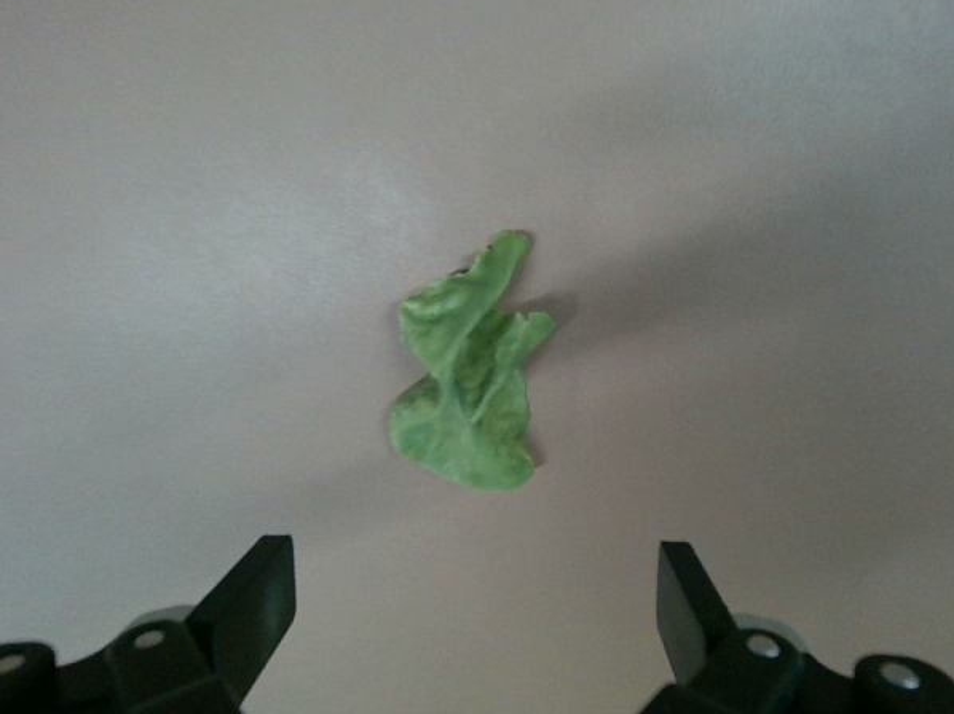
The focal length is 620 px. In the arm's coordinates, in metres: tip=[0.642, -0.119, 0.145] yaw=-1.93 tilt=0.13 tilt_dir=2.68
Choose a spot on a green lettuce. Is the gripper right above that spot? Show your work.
Green lettuce: pixel (458, 419)
Where the gripper would land: (497, 409)
Error right in the image: about -0.017 m
Error up in the image: about 0.001 m
Image right, in the arm's axes = (cos(yaw), sin(yaw)) = (cos(-1.93), sin(-1.93)) = (-0.352, -0.936)
Image up, in the arm's axes = (-sin(yaw), cos(yaw)) = (0.936, -0.352)
Move = error right * image right + error up * image up = -0.017 * (-0.352, -0.936) + 0.001 * (0.936, -0.352) = (0.007, 0.016) m
Target = tip + move = (0.642, -0.119) + (0.007, 0.016) = (0.649, -0.103) m
Length of the move = sqrt(0.007^2 + 0.016^2) = 0.017 m
Lined up (within 0.02 m)? 0.017 < 0.02, so yes
